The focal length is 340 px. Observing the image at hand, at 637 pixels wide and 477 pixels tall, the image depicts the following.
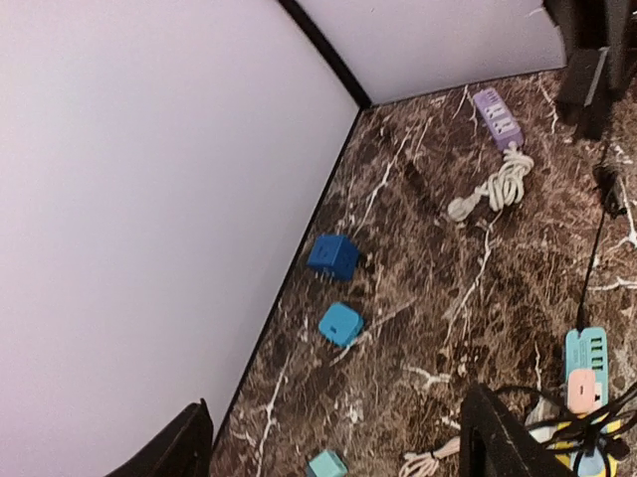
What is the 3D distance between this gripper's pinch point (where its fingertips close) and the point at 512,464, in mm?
57

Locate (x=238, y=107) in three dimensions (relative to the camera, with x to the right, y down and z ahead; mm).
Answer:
(-143, -263, 637)

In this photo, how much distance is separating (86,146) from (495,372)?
0.64 meters

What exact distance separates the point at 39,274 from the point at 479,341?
60.5 cm

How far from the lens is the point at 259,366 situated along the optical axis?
59.4 centimetres

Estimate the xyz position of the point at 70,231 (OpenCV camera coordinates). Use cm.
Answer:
(-35.1, -1.3, 41.5)

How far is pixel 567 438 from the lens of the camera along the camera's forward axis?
0.20 m

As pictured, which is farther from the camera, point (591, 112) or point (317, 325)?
point (317, 325)

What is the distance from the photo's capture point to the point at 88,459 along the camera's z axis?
15.47 inches

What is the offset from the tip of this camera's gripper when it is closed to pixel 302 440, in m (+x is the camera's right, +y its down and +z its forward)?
(-0.015, 0.248, 0.361)

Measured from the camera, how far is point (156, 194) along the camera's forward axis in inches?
20.45

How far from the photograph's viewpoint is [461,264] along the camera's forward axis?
0.46 m

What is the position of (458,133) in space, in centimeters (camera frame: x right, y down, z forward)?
(29.1, -20.9, 60.8)

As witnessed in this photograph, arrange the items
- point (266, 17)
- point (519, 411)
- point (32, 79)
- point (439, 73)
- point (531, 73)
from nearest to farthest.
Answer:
point (519, 411)
point (32, 79)
point (531, 73)
point (266, 17)
point (439, 73)

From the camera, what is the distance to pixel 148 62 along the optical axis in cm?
49.5

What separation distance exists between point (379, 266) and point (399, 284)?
0.183 ft

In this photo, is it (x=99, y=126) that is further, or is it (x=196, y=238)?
(x=196, y=238)

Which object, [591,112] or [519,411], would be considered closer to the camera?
[591,112]

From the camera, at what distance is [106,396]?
0.43 meters

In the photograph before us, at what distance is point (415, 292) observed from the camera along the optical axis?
0.49 meters

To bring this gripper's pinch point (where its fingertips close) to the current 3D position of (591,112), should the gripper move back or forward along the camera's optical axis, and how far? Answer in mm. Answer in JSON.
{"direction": "forward", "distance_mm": 45}

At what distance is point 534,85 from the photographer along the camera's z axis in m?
0.54

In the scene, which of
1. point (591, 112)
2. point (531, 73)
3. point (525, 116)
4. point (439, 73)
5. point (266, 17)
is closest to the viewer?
point (591, 112)

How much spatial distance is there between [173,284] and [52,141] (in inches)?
12.02

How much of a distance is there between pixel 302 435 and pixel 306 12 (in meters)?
0.92

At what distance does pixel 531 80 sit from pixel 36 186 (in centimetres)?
90.5

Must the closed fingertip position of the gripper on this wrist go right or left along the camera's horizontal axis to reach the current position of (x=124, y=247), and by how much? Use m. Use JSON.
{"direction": "left", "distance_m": 0.291}
